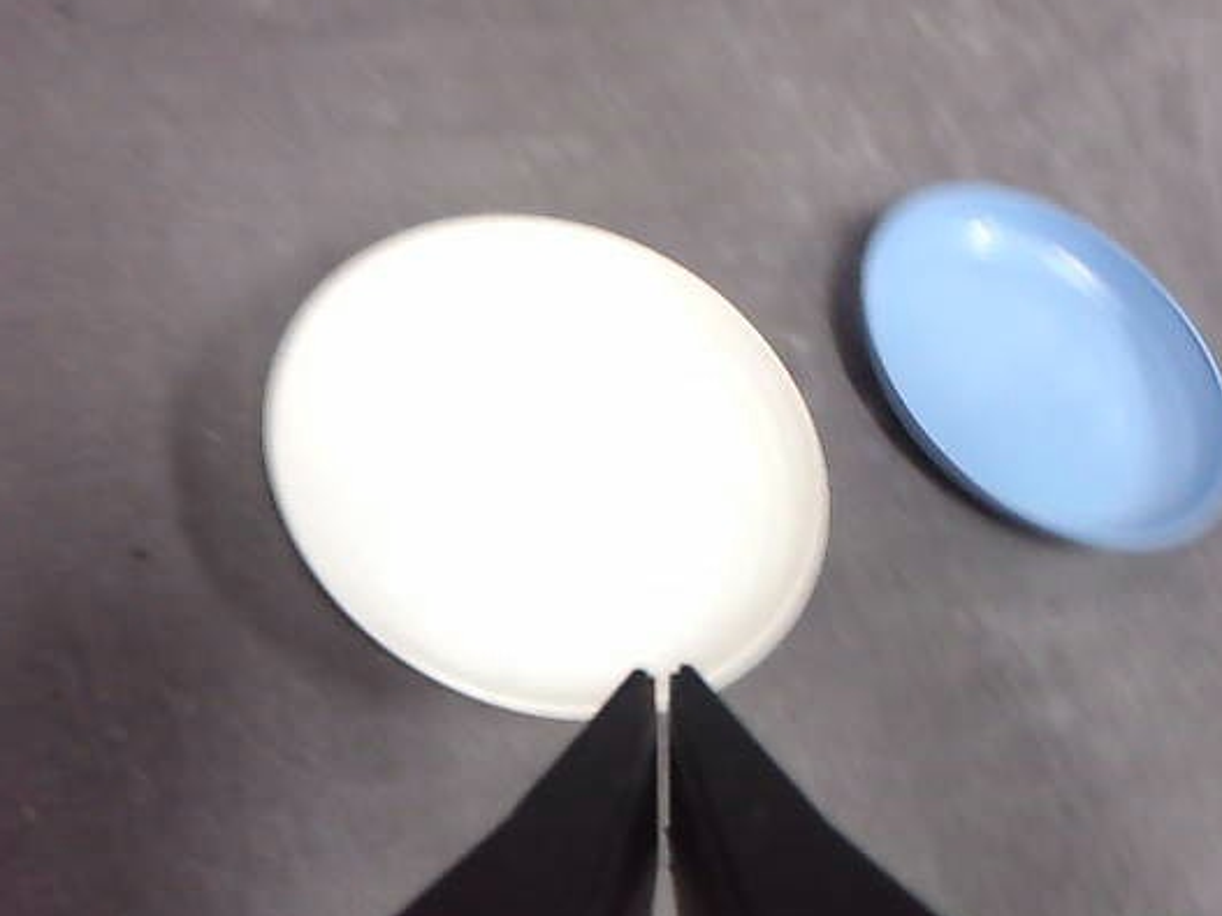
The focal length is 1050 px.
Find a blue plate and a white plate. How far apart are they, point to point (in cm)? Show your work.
Blue plate: at (1042, 365), depth ~ 51.8 cm
White plate: at (546, 467), depth ~ 39.4 cm
Gap across the image ~ 23.5 cm
Depth gap = 51.8 - 39.4 = 12.4 cm
Straight-line distance = sqrt(gap across the image**2 + depth gap**2) = sqrt(23.5**2 + 12.4**2) = 26.6 cm
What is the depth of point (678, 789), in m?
0.10
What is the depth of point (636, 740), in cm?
10.2
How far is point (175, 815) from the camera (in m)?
0.30
